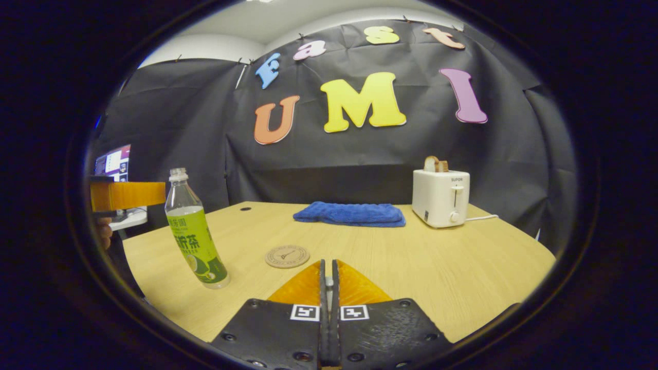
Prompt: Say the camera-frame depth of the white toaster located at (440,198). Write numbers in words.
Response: Thirty-four centimetres.

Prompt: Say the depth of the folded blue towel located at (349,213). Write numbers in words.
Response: Fifty-one centimetres.

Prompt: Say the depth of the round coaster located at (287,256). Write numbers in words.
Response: Twenty-nine centimetres.

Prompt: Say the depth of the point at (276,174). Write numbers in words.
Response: Seventy-seven centimetres.

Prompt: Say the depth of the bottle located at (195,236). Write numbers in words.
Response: Sixteen centimetres.

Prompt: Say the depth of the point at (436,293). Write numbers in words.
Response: Fourteen centimetres.

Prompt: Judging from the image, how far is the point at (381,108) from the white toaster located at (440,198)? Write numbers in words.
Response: Forty-six centimetres.

